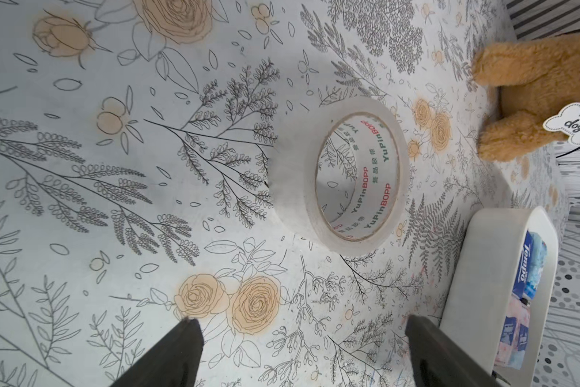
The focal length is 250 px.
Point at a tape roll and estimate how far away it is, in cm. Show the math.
Location: (381, 146)
Edge pixels: (273, 198), (407, 163)
Size in the image = sqrt((407 - 273)^2 + (198 - 163)^2) = 138 px
Actual size ≈ 10.3 cm
Distance = focal length * actual size / size in the image = 250 * 10.3 / 138 = 18.7 cm
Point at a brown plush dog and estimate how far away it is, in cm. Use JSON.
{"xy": [542, 62], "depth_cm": 28.3}
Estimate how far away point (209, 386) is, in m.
0.163
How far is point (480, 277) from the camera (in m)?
0.298
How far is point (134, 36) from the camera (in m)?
0.128
